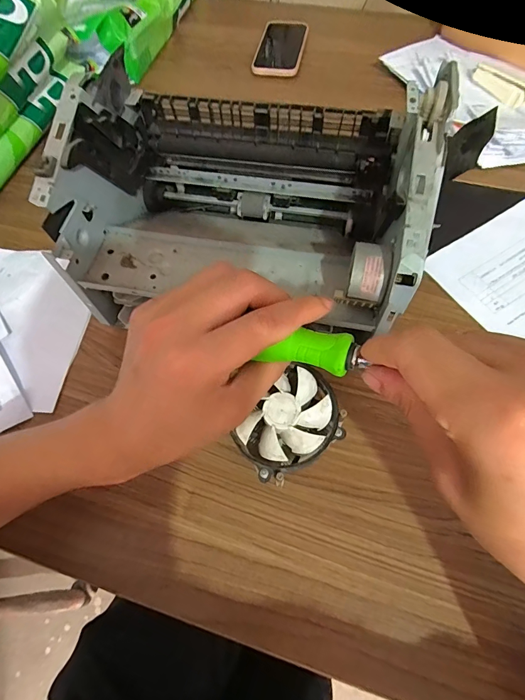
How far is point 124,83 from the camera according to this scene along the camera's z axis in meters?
0.38

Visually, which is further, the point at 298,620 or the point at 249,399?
the point at 298,620

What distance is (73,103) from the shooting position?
315mm

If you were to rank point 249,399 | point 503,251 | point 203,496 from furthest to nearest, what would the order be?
point 503,251, point 203,496, point 249,399

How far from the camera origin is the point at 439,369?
13.6 cm

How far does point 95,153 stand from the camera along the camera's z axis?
342mm

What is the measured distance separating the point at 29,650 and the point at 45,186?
1078 mm

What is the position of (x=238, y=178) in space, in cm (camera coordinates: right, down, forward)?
(-2.7, -19.5, 43.0)

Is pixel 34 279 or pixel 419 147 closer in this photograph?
pixel 419 147

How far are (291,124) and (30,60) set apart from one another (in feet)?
1.32

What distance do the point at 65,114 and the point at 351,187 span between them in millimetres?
284

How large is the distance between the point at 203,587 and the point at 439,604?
0.20m

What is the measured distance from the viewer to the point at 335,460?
1.197ft

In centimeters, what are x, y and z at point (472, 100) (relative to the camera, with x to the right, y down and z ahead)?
(29.7, -35.3, 53.6)

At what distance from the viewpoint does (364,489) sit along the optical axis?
1.150 ft

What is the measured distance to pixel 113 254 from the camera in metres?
0.37

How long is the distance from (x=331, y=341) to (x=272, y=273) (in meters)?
0.18

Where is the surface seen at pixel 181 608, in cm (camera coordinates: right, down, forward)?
(-6.8, 21.7, 31.7)

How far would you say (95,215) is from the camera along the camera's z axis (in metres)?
0.37

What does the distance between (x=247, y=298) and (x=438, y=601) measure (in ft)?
1.00

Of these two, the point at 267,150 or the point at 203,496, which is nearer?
the point at 203,496

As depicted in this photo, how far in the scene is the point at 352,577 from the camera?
1.060ft

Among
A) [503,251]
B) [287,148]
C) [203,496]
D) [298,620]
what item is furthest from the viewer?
[503,251]
